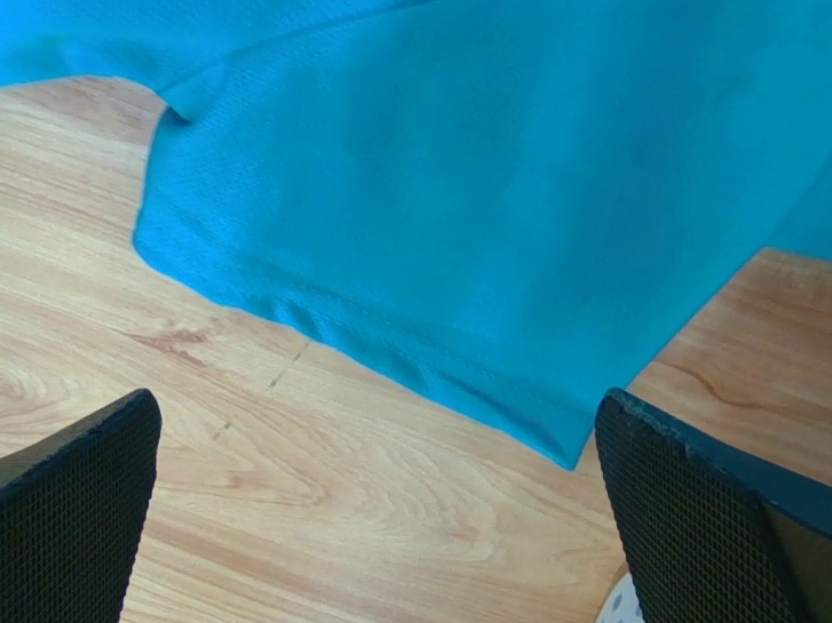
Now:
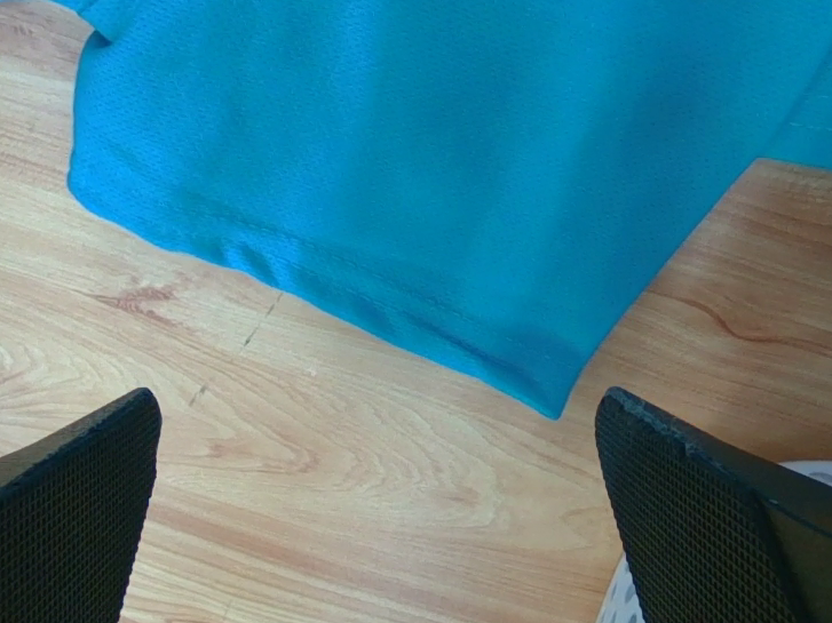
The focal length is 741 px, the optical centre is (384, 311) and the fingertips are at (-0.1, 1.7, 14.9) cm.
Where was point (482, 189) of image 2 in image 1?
[513, 262]
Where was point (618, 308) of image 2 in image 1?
[629, 372]
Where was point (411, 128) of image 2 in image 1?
[455, 209]
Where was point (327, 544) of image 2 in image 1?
[334, 572]
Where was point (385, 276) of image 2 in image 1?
[420, 335]
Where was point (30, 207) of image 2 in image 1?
[77, 252]
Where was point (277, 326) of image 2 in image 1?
[302, 371]
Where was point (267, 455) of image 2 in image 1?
[282, 488]
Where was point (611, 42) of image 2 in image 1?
[636, 143]
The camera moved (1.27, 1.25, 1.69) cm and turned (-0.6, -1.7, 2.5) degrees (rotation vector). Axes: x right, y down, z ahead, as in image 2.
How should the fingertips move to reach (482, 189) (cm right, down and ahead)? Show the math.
Match in image 1: (513, 262)
Lens distortion: small
Corrected for the turn = (513, 262) rotated by (0.6, 1.7, -2.5) degrees = (533, 248)
Disparity in y = 248 - 189 = 59 px
Pixels from centre = 248 - 311 = -63 px
Depth = (focal length · move down - pixels from centre · move ahead) / disparity = (741 · 1.25 - (-63) · 1.69) / 59 = (926.25 - (-106.47)) / 59 = 1032.72 / 59 = 17.5 cm
Right of the camera = (x - centre x) · depth / focal length = (482 - 384) · 17.5 / 741 = 2.3 cm
Down from the camera = (y - centre y) · depth / focal length = (189 - 311) · 17.5 / 741 = -2.9 cm
From the fingertips = (right, down, depth) - fingertips = (2.3, -2.9, 17.5) - (-0.1, 1.7, 14.9) = (2.4, -4.6, 2.6) cm
Between the fingers? no
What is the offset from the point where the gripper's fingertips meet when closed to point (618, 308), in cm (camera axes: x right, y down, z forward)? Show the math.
Match in image 1: (629, 372)
Lens distortion: small
Corrected for the turn = (629, 372) rotated by (0.6, 1.7, -2.5) degrees = (656, 353)
Disparity in y = 353 - 308 = 45 px
Pixels from centre = 353 - 311 = 42 px
Depth = (focal length · move down - pixels from centre · move ahead) / disparity = (741 · 1.25 - 42 · 1.69) / 45 = (926.25 - 70.98) / 45 = 855.27 / 45 = 19.0 cm
Right of the camera = (x - centre x) · depth / focal length = (618 - 384) · 19.0 / 741 = 6.0 cm
Down from the camera = (y - centre y) · depth / focal length = (308 - 311) · 19.0 / 741 = -0.1 cm
From the fingertips = (right, down, depth) - fingertips = (6.0, -0.1, 19.0) - (-0.1, 1.7, 14.9) = (6.1, -1.8, 4.1) cm
Between the fingers? no
